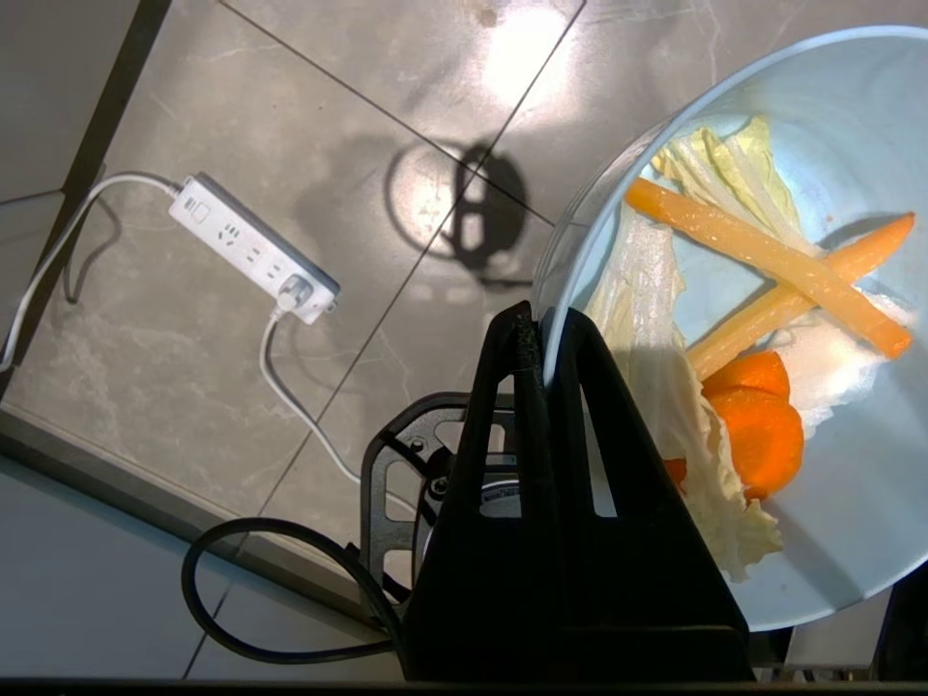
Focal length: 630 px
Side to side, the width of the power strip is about 0.060 m.
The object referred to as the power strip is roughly 0.214 m long.
